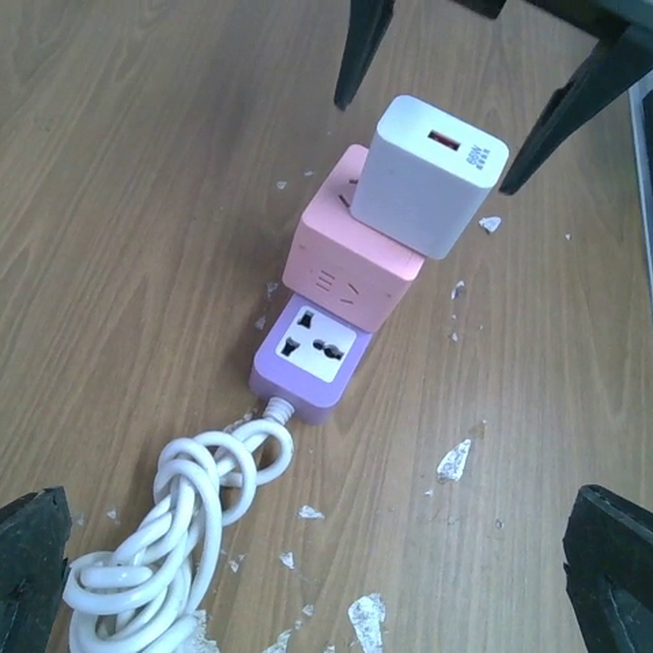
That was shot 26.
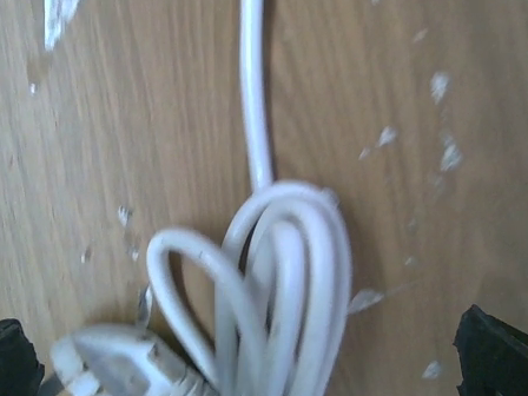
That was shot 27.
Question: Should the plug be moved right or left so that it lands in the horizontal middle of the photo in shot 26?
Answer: left

